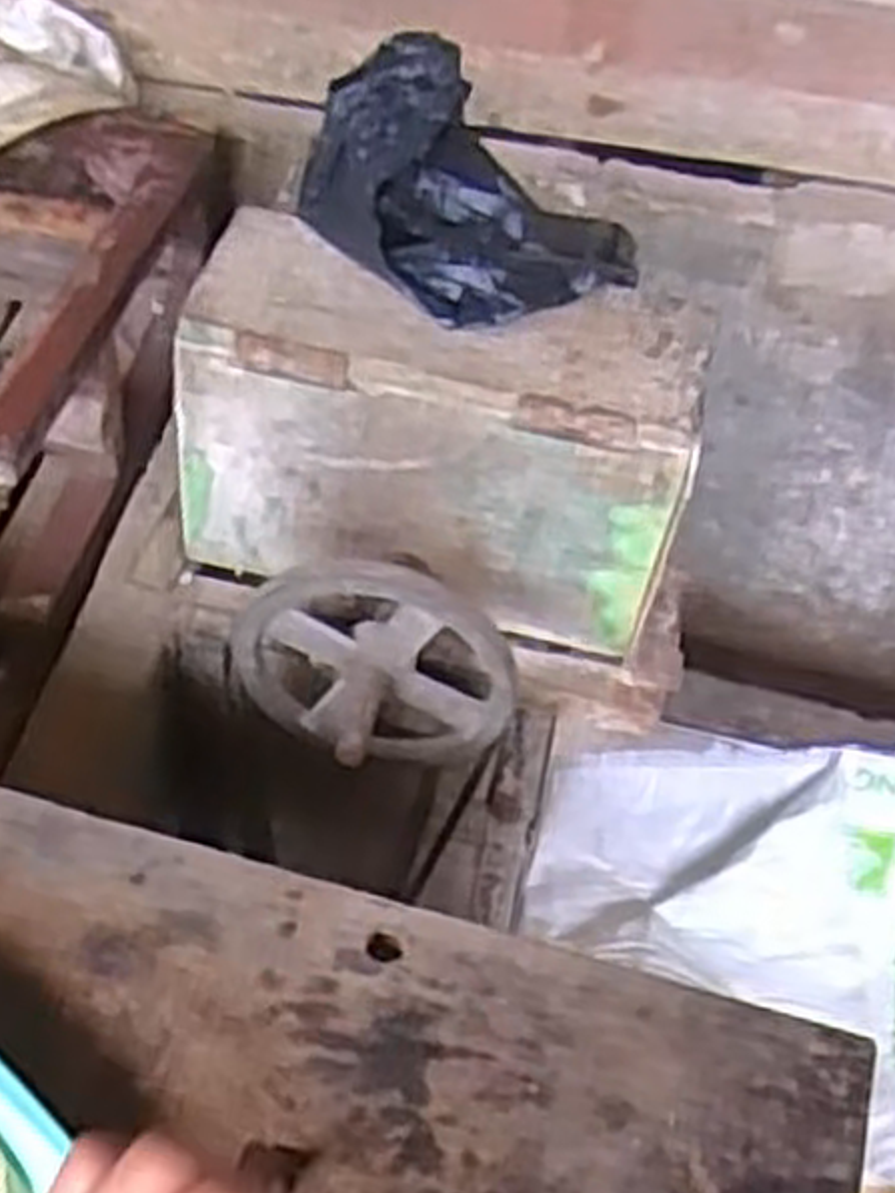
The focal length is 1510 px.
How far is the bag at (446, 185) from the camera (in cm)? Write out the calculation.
Endpoints: (394, 33), (629, 287)
Physical size ≈ 23.6 cm
Size in the image = √((629 − 394)² + (287 − 33)²) = 346 px
Depth = focal length × physical size / size in the image = 1510 × 23.6 / 346 = 103.0 cm
